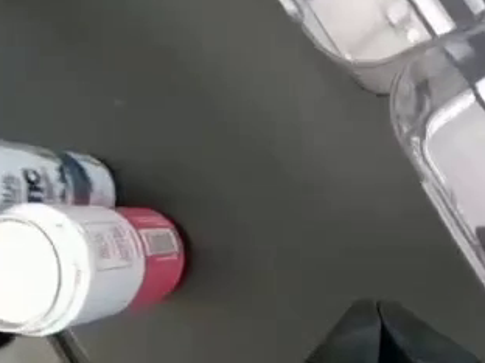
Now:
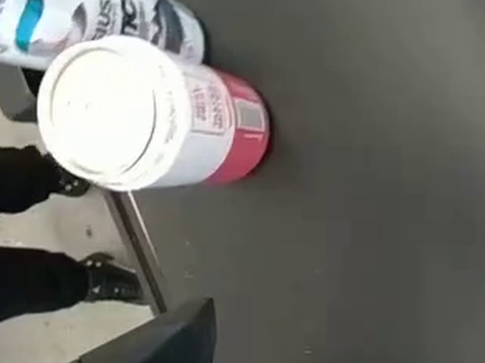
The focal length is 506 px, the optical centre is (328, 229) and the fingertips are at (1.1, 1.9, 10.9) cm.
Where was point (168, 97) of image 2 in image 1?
[69, 248]
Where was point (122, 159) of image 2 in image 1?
[39, 308]
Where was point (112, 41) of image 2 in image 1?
[15, 211]
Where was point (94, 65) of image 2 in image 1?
[0, 235]
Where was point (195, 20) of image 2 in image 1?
[101, 167]
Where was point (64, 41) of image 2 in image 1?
out of view
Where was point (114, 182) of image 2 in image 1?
[34, 329]
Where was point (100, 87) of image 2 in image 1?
[8, 252]
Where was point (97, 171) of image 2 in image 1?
[20, 323]
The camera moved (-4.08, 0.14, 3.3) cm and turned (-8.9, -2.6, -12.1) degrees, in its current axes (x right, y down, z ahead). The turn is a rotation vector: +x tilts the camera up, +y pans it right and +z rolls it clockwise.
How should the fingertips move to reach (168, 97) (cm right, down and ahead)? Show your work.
Same point in image 1: (69, 248)
Lens distortion: small
Without the rotation = (69, 248) rotated by (8.9, 2.6, 12.1) degrees = (104, 118)
Parallax in x = 104 - 168 = -64 px
Pixels from centre = 104 - 328 = -224 px
Depth = (focal length · move right - pixels from centre · move ahead) / parallax = (506 · (-4.08) - (-224) · 3.3) / (-64) = (-2064.48 - (-739.2)) / (-64) = -1325.28 / (-64) = 20.7 cm
Right of the camera = (x - centre x) · depth / focal length = (168 - 328) · 20.7 / 506 = -6.5 cm
Down from the camera = (y - centre y) · depth / focal length = (97 - 229) · 20.7 / 506 = -5.4 cm
Offset = (right, down, depth) - fingertips = (-6.5, -5.4, 20.7) - (1.1, 1.9, 10.9) = (-7.6, -7.3, 9.8) cm
Would closing now pinch that exact spot? no
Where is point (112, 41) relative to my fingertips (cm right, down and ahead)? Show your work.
Same point in image 1: (15, 211)
Lens distortion: small
Without the rotation = (15, 211) rotated by (8.9, 2.6, 12.1) degrees = (57, 70)
Parallax in x = 57 - 112 = -55 px
Pixels from centre = 57 - 328 = -271 px
Depth = (focal length · move right - pixels from centre · move ahead) / parallax = (506 · (-4.08) - (-271) · 3.3) / (-55) = (-2064.48 - (-894.3)) / (-55) = -1170.18 / (-55) = 21.3 cm
Right of the camera = (x - centre x) · depth / focal length = (112 - 328) · 21.3 / 506 = -9.1 cm
Down from the camera = (y - centre y) · depth / focal length = (41 - 229) · 21.3 / 506 = -7.9 cm
Offset = (right, down, depth) - fingertips = (-9.1, -7.9, 21.3) - (1.1, 1.9, 10.9) = (-10.2, -9.8, 10.4) cm
Would closing now pinch that exact spot? no
